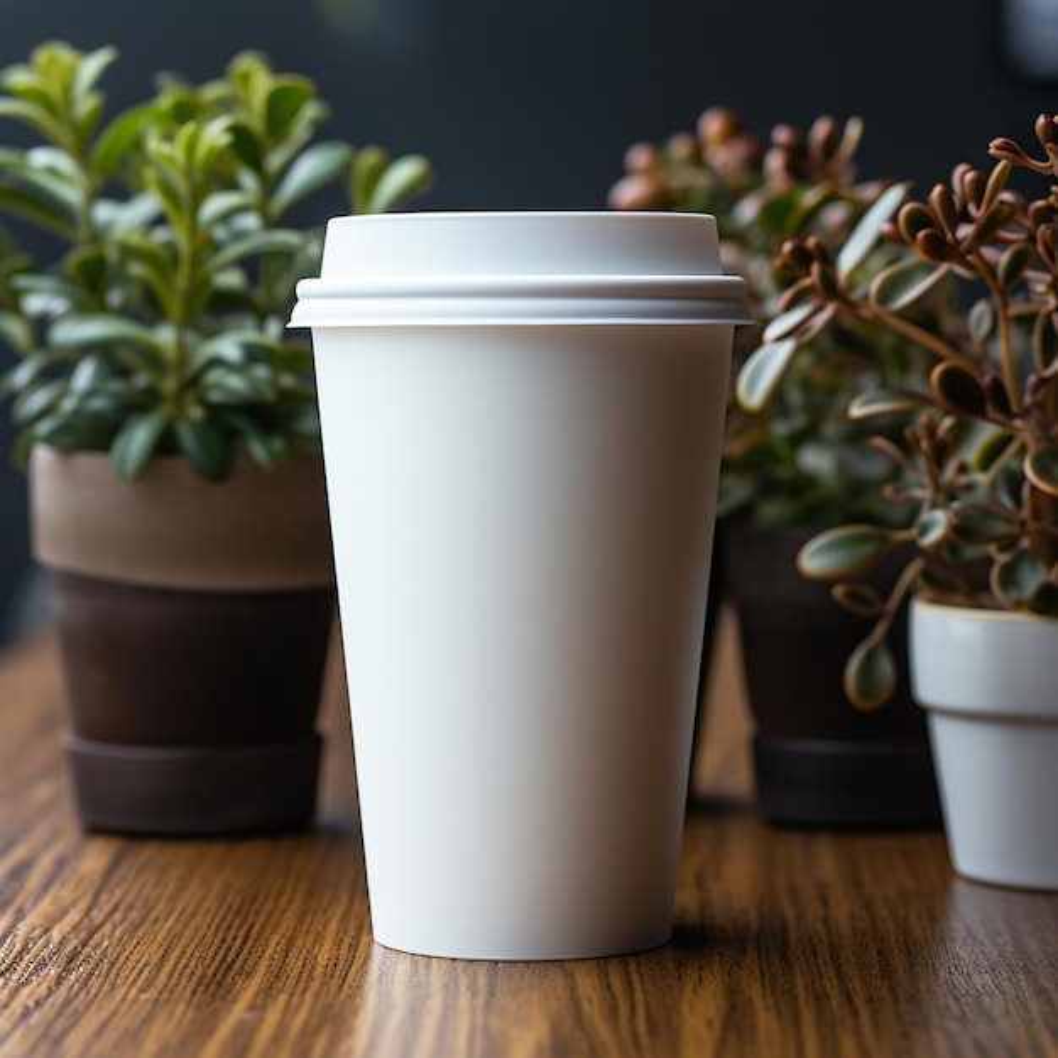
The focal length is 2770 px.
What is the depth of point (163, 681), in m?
0.680
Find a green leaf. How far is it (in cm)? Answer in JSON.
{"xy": [103, 332], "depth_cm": 66.6}
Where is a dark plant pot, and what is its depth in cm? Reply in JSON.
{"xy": [186, 643], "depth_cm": 67.9}
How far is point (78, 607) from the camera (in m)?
0.685
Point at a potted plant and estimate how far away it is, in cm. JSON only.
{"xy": [798, 467], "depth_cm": 70.3}
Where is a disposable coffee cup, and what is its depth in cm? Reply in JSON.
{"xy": [521, 558], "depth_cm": 55.6}
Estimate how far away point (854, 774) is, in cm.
69.1
